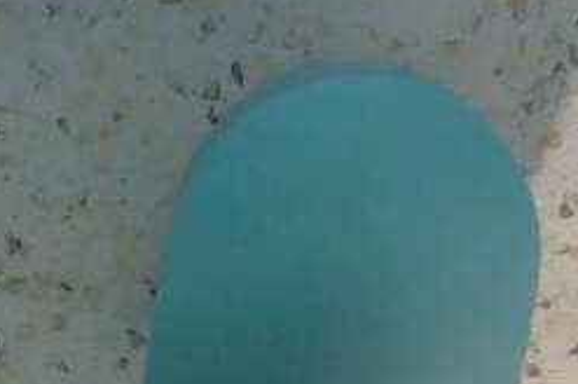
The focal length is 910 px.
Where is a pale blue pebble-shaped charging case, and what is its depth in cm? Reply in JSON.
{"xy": [340, 333], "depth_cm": 9.5}
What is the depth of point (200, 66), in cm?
11.5
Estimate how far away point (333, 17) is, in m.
0.115
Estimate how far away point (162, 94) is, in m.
0.115
